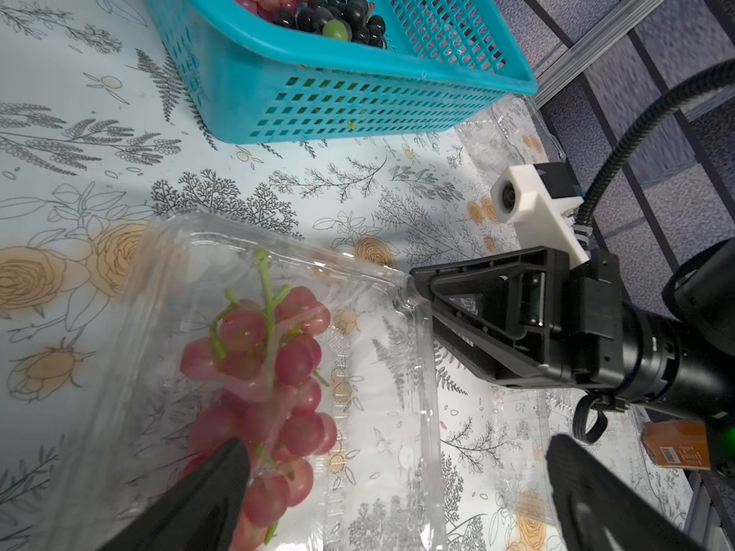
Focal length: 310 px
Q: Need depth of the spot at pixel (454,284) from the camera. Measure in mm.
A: 187 mm
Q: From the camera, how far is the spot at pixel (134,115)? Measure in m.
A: 0.191 m
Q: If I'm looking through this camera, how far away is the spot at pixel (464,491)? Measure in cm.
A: 22.2 cm
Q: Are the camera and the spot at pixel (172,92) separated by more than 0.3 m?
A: No
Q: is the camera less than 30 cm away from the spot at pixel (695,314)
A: Yes
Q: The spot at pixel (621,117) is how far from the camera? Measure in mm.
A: 538 mm
